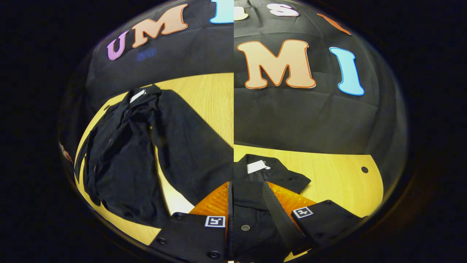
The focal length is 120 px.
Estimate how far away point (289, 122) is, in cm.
53.5
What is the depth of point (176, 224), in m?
0.05
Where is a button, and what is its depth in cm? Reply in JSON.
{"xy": [245, 227], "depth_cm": 22.6}
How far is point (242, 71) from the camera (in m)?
0.49
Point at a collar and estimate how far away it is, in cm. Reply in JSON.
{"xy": [281, 177], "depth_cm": 38.5}
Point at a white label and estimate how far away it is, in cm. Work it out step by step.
Pixel: (256, 166)
Endpoints: (247, 168), (265, 164)
Apparent size = √((265 - 247)² + (168 - 164)²) = 18 px
Physical size ≈ 7.5 cm
Depth = focal length · physical size / apparent size = 120 · 7.5 / 18 = 50.0 cm
